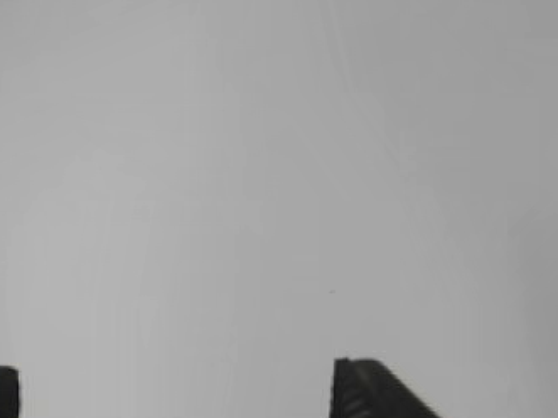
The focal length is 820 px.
Going by depth from the camera, is pixel x=346, y=417 the nearer one relative to pixel x=221, y=334?

yes

which one is more distant pixel x=349, y=187 or pixel x=462, y=31
Reply in plain English.

Seen from the camera, of pixel x=349, y=187 and pixel x=462, y=31 the further one is pixel x=462, y=31.

is the camera less than 68 centimeters away from pixel x=454, y=376

yes

How far off is pixel x=160, y=226 from whoever took this picture? Roughly is fine. Reply in plain English.

The distance from the camera to pixel x=160, y=226 comes out to 45 centimeters.

What's the distance from my viewpoint to pixel x=526, y=322? Roughly is fine. Reply in plain English.

From where the picture was taken, pixel x=526, y=322 is about 44 centimeters away.

what's the real distance pixel x=462, y=31 to pixel x=349, y=187
Roughly is fine. Reply in plain English.

A straight line from pixel x=462, y=31 to pixel x=349, y=187 would be 18 centimeters long.

